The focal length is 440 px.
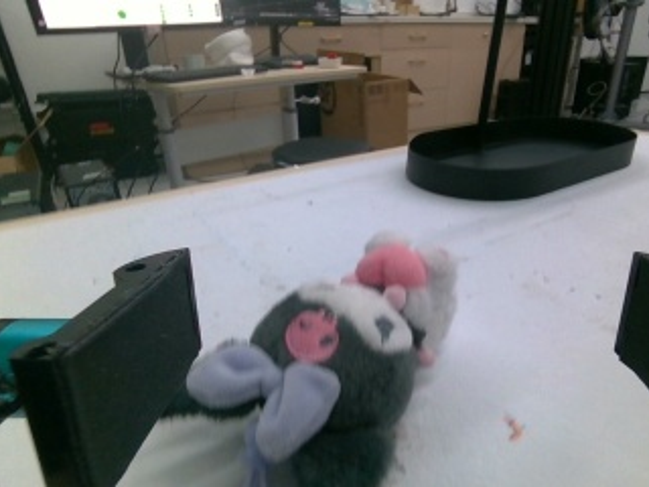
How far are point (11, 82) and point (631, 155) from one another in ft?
9.081

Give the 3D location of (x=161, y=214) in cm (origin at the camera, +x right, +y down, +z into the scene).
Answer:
(-14.0, -2.6, 39.6)

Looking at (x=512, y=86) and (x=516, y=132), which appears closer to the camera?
(x=516, y=132)

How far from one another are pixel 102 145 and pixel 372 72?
149.8 cm

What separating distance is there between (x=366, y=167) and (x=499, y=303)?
0.282 metres

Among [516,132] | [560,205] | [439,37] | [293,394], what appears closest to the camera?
[293,394]

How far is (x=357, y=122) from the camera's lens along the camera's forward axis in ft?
7.765

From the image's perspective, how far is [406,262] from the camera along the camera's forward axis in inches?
7.25

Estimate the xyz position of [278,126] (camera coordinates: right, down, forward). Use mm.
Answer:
(-214, -562, 2147)

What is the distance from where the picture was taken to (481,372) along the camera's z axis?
0.196 meters

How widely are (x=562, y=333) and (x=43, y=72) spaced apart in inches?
124.73

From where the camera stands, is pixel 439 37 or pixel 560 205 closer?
pixel 560 205

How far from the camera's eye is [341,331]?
150 millimetres

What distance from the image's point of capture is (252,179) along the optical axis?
470 millimetres

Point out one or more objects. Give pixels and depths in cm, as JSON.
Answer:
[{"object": "plush toy", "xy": [339, 356], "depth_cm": 14.4}]

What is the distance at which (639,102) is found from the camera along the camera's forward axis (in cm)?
329.8

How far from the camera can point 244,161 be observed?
2092mm

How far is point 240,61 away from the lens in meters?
1.739
